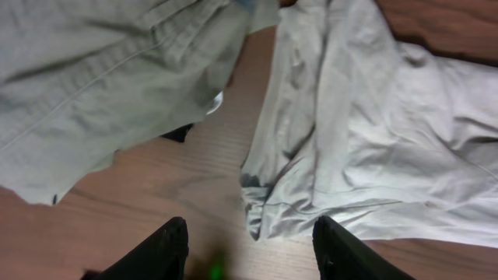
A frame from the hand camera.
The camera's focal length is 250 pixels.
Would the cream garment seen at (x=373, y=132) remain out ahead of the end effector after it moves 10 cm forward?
yep
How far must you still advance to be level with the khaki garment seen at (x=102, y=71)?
approximately 3.6 in
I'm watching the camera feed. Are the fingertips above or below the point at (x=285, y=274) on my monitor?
above
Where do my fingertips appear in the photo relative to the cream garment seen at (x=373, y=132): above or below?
below
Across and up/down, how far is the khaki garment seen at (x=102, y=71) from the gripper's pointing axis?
left: 3.7 in, up: 1.6 in
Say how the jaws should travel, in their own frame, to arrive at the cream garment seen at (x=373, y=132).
right: 5.5 in, down: 1.8 in, forward: 7.4 in
